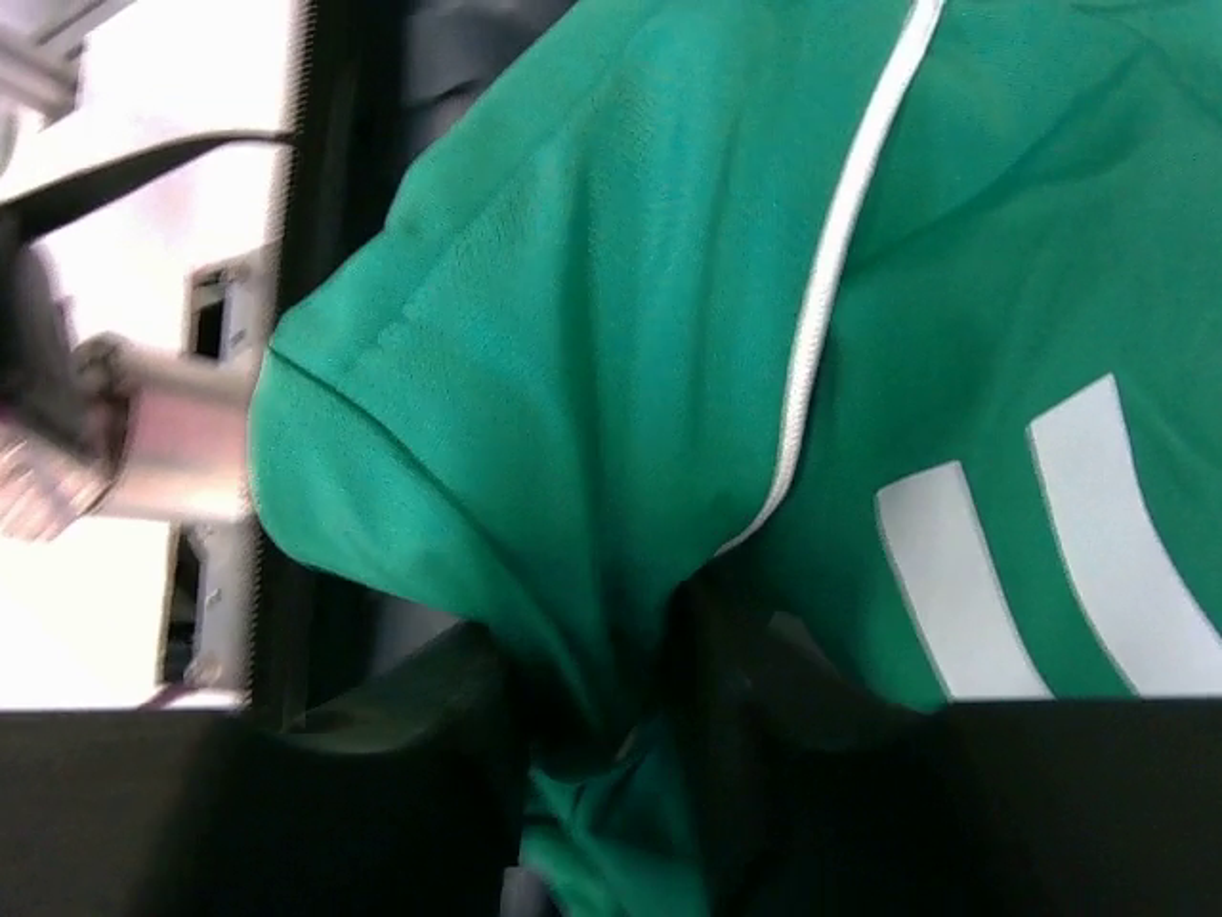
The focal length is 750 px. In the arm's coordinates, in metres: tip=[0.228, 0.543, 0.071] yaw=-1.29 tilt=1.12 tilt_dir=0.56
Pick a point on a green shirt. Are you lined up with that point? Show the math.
Green shirt: pixel (611, 707)
Going straight down, the gripper lands at: (610, 577)
Gap right in the picture ≈ 0.012 m
Gap up in the picture ≈ -0.022 m
Picture right, in the arm's axes = (cos(yaw), sin(yaw)) = (cos(-1.29), sin(-1.29)) = (0.277, -0.961)
Picture up, in the arm's axes = (-sin(yaw), cos(yaw)) = (0.961, 0.277)
Move = gap right * picture right + gap up * picture up = 0.012 * (0.277, -0.961) + (-0.022) * (0.961, 0.277) = (-0.018, -0.018) m
Goal = tip + move = (0.228, 0.543) + (-0.018, -0.018) = (0.210, 0.525) m
Length of the move = sqrt((-0.018)^2 + (-0.018)^2) = 0.025 m
Lined up (within 0.02 m)? 0.025 >= 0.02, so no
